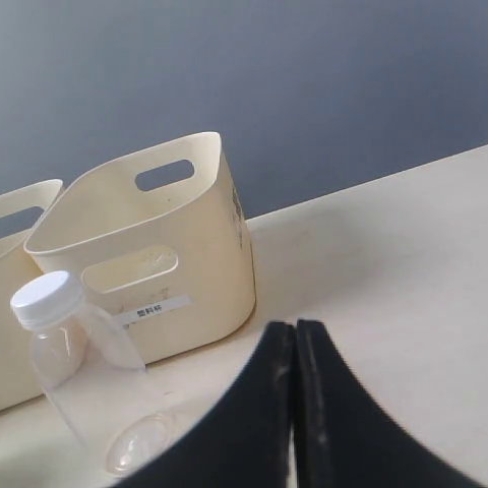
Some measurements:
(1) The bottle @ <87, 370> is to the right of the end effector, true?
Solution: Nope
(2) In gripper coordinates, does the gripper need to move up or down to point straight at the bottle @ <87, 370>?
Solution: Down.
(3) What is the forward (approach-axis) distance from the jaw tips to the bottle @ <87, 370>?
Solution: 0.175 metres forward.
